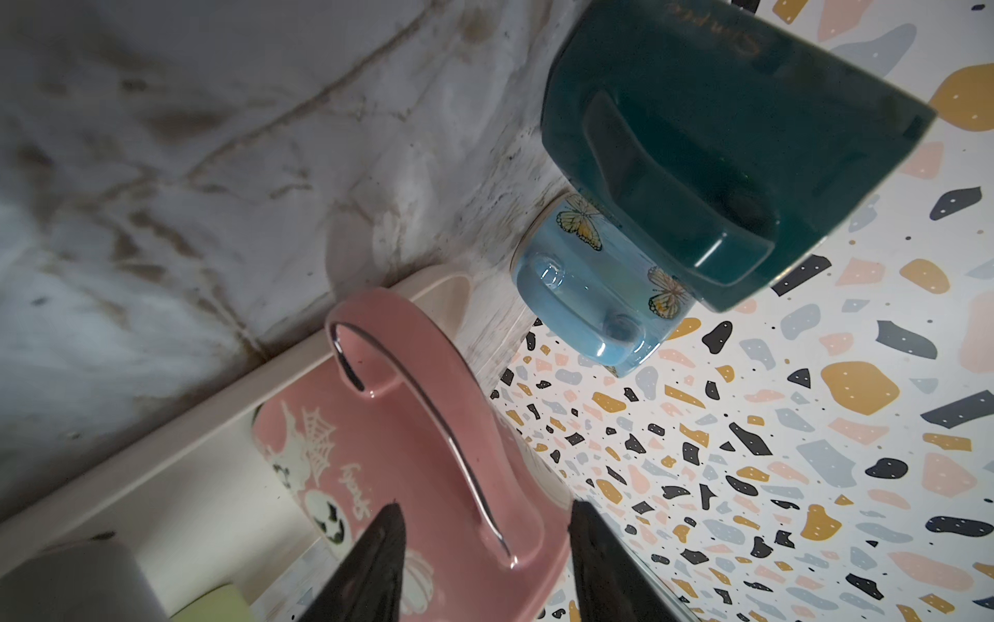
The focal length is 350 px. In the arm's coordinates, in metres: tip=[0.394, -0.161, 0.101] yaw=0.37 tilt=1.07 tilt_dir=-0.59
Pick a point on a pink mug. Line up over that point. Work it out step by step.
Pink mug: at (384, 428)
Where the gripper would land: (282, 297)
Error right in the image: about -0.007 m (measured parallel to the ground, though from here the point appears right of the landing spot)
Error up in the image: about -0.026 m
Image right, in the arm's axes = (cos(yaw), sin(yaw)) = (cos(0.37), sin(0.37)) = (0.932, 0.362)
Image up, in the arm's axes = (-sin(yaw), cos(yaw)) = (-0.362, 0.932)
Move = error right * image right + error up * image up = -0.007 * (0.932, 0.362) + (-0.026) * (-0.362, 0.932) = (0.003, -0.027) m
New position = tip + move = (0.394, -0.161) + (0.003, -0.027) = (0.397, -0.188) m
Distance to move = sqrt(0.003^2 + (-0.027)^2) = 0.027 m
Lined up before the move (within 0.02 m)? 0.027 >= 0.02, so no
